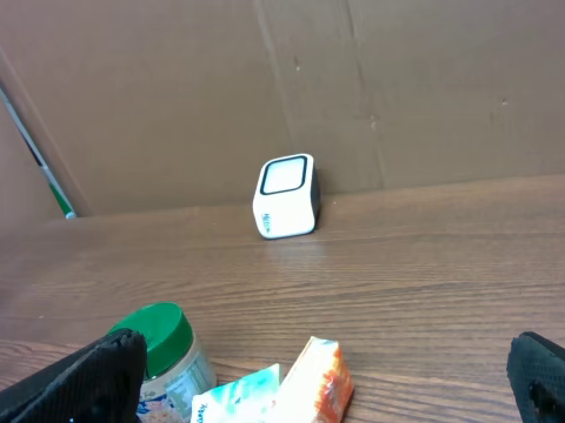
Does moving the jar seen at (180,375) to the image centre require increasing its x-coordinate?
Yes
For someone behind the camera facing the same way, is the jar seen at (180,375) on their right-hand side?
No
